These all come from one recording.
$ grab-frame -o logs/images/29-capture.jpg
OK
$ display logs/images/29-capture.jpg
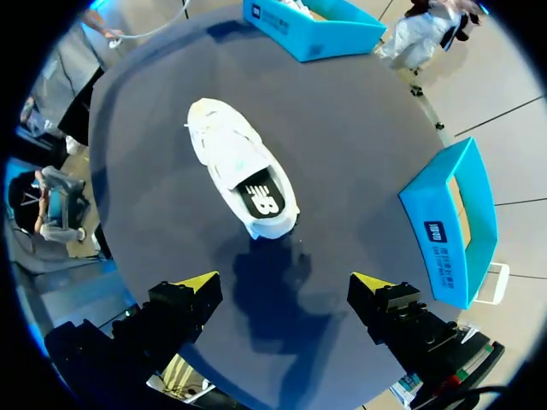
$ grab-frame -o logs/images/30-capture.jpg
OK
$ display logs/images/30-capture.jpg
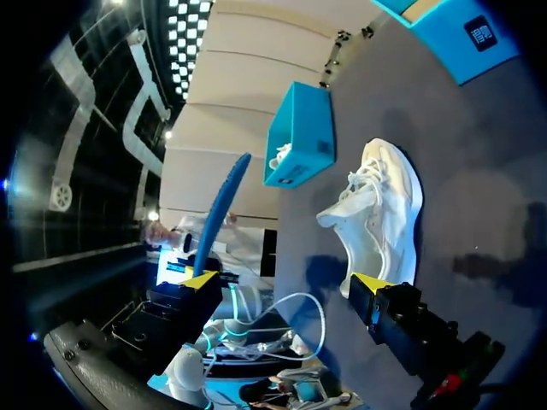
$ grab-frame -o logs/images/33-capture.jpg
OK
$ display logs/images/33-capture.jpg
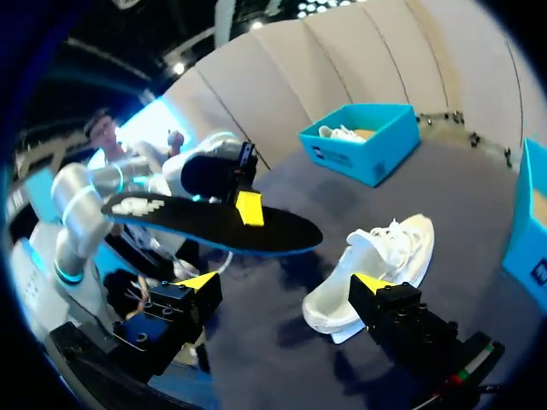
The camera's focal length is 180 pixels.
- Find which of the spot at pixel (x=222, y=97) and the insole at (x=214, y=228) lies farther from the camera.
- The spot at pixel (x=222, y=97) is the farther one.
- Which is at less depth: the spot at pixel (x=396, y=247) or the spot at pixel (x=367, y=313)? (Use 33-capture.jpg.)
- Going with the spot at pixel (x=367, y=313).
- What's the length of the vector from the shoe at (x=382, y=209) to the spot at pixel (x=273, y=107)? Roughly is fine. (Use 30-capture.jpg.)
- Estimated: 2.40m.
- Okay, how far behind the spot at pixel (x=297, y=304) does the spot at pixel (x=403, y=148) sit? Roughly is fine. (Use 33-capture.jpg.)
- The spot at pixel (x=403, y=148) sits 0.11m further back.
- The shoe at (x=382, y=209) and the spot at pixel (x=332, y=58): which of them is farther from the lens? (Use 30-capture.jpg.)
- Probably the spot at pixel (x=332, y=58).
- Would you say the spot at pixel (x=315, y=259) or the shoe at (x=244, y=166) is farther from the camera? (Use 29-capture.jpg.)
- The spot at pixel (x=315, y=259) is further.
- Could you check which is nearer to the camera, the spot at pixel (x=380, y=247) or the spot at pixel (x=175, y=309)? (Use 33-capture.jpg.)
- Looks like the spot at pixel (x=175, y=309).
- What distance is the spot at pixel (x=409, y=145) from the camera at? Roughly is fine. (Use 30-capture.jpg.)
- Around 0.26m.
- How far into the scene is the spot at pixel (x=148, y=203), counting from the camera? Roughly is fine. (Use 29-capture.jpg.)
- Somewhere near 0.29m.
